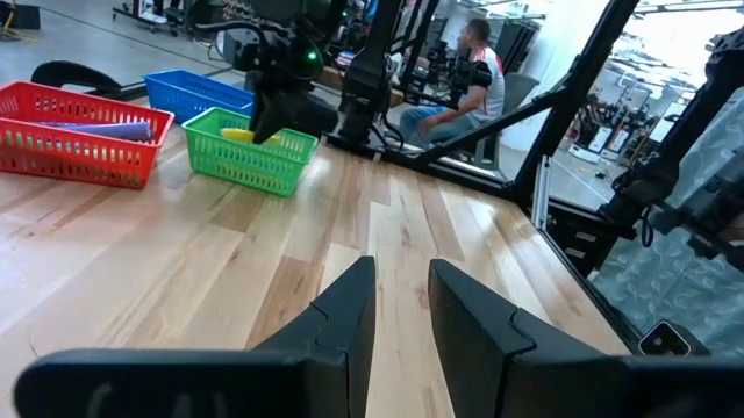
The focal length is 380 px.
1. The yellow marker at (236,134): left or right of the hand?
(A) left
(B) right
(A)
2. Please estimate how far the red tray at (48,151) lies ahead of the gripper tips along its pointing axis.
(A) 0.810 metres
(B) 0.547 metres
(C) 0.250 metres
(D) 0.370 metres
(C)
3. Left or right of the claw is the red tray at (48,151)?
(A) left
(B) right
(A)
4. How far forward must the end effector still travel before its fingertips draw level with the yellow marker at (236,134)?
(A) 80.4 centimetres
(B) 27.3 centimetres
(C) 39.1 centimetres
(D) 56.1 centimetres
(C)
